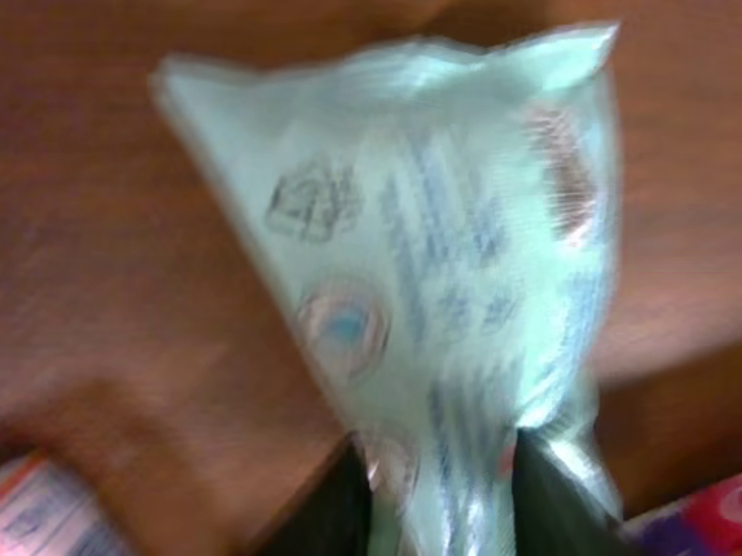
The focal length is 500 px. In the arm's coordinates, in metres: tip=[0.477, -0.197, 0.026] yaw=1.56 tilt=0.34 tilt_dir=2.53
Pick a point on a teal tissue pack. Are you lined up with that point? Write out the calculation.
Teal tissue pack: pixel (410, 162)
Where the gripper would land: (440, 456)
Offset right in the image ≈ -0.005 m
Offset up in the image ≈ 0.055 m
Image right, in the arm's axes = (cos(yaw), sin(yaw)) = (cos(1.56), sin(1.56)) = (0.011, 1.000)
Image up, in the arm's axes = (-sin(yaw), cos(yaw)) = (-1.000, 0.011)
Move = offset right · image right + offset up · image up = -0.005 · (0.011, 1.000) + 0.055 · (-1.000, 0.011) = (-0.055, -0.004) m
New position = tip + move = (0.477, -0.197) + (-0.055, -0.004) = (0.422, -0.201) m
Length of the move = √((-0.055)² + (-0.004)²) = 0.055 m
Lined up (within 0.02 m)? 0.055 ≥ 0.02, so no
